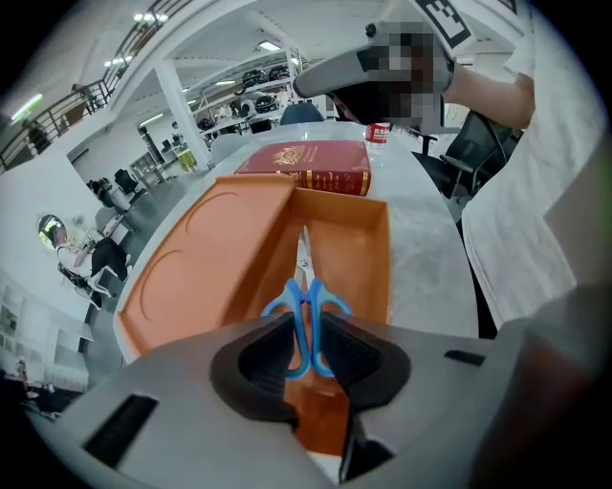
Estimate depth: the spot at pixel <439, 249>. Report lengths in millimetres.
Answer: ~173mm
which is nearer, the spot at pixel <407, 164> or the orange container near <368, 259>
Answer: the orange container near <368, 259>
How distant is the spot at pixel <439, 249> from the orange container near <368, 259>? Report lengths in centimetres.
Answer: ~12.2cm
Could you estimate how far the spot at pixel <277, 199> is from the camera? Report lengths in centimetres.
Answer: ~16.9cm
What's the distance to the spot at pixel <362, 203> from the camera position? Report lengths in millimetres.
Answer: ~170mm
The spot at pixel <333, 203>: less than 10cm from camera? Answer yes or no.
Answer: no
